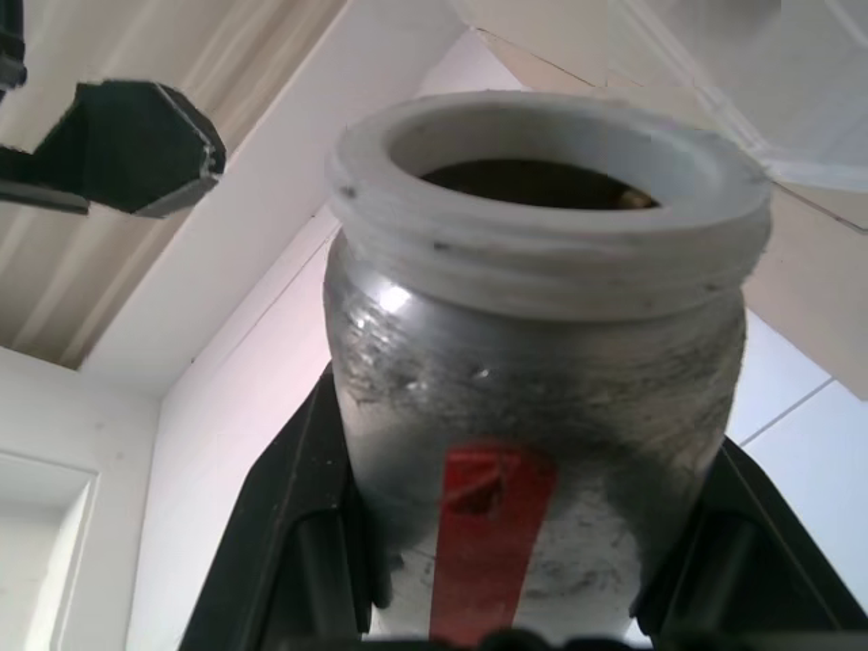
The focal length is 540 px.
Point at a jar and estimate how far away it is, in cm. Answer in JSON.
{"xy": [541, 408], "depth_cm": 5.3}
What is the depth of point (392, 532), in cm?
6.1
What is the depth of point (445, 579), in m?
0.061
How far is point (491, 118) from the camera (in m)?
0.061
